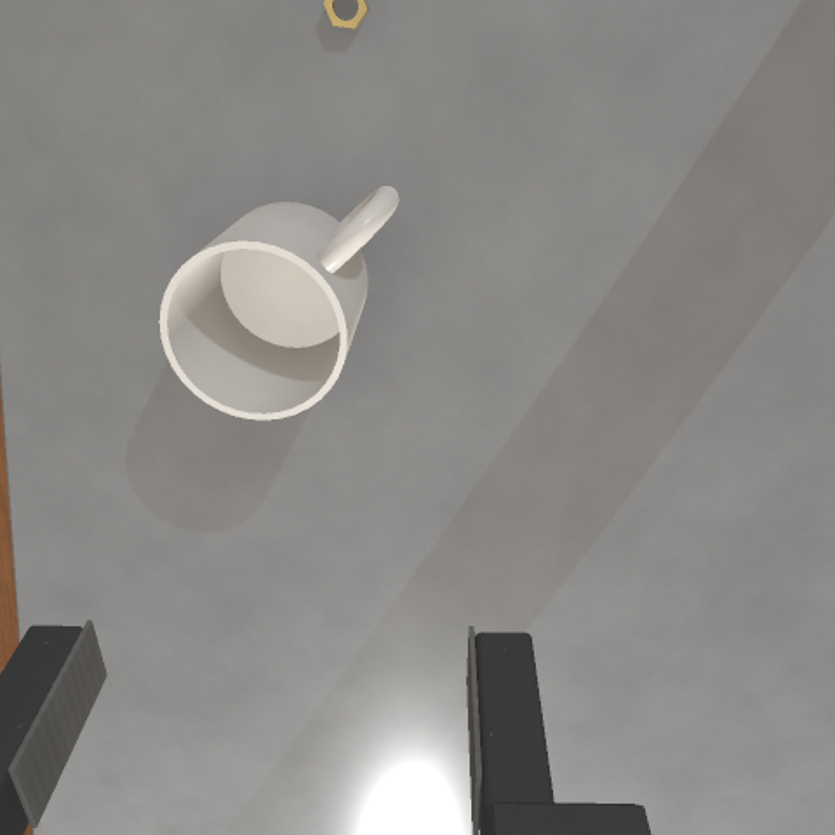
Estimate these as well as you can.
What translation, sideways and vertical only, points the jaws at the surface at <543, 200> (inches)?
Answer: right: 3.0, up: 0.5
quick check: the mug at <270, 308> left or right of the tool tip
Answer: left
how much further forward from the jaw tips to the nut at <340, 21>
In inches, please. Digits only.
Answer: 10.5
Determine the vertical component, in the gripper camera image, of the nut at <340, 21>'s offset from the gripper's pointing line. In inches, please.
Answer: up: 3.4
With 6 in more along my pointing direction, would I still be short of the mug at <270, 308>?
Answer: Yes.
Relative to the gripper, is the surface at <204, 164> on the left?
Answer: Yes.
